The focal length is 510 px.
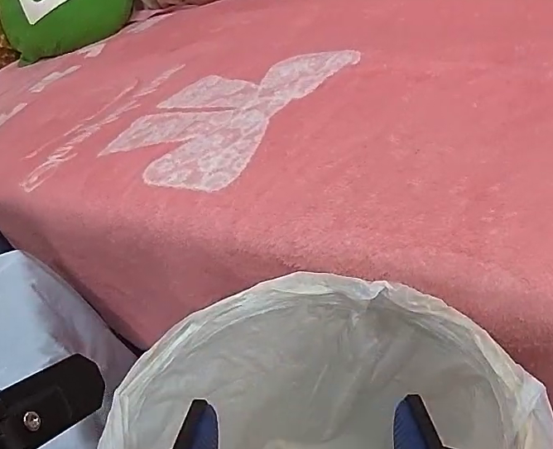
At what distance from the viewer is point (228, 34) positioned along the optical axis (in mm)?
776

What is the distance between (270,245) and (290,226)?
0.019m

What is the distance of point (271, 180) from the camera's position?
401mm

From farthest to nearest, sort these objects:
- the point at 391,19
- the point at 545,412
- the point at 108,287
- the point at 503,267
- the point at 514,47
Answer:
the point at 391,19 > the point at 108,287 > the point at 514,47 > the point at 503,267 > the point at 545,412

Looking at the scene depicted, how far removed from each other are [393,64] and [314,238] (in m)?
0.263

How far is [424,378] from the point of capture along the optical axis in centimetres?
32.2

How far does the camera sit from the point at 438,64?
48.4 centimetres

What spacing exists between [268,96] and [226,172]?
0.144 metres

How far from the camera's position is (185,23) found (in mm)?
942

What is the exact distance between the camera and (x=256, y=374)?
0.365m

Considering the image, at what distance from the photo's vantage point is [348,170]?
385mm

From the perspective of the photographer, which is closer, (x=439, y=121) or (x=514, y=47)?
(x=439, y=121)

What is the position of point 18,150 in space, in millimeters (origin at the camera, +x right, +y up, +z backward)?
(-364, 113, -659)

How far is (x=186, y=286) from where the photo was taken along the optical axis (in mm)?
433

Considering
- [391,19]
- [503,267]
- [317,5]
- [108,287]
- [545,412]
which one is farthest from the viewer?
[317,5]

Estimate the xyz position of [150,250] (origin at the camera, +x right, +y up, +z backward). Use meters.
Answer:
(-0.110, -0.021, -0.438)

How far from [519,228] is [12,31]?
1271 mm

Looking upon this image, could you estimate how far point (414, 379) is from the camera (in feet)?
1.093

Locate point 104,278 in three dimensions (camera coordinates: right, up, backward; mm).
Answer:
(-186, -55, -532)

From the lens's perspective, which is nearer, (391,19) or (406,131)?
(406,131)

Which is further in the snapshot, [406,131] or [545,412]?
[406,131]

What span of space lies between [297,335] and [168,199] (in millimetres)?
162

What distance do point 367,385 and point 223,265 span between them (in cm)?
14.2
